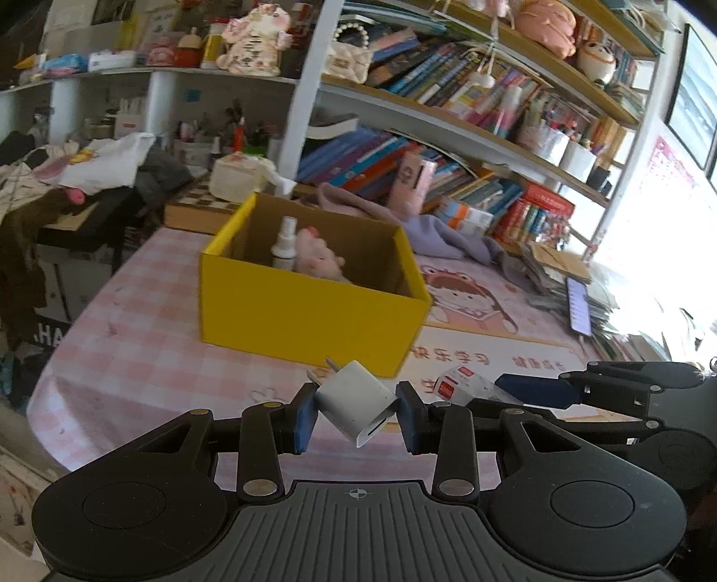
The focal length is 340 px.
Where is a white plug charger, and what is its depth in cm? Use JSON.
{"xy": [352, 399], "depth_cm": 13.0}
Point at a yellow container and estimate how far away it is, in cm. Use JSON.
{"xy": [255, 308], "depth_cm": 33.1}
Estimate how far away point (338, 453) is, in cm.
31.7
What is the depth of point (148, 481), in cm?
5.4
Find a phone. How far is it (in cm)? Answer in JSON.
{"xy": [578, 305], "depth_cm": 69.2}
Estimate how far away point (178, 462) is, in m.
0.063
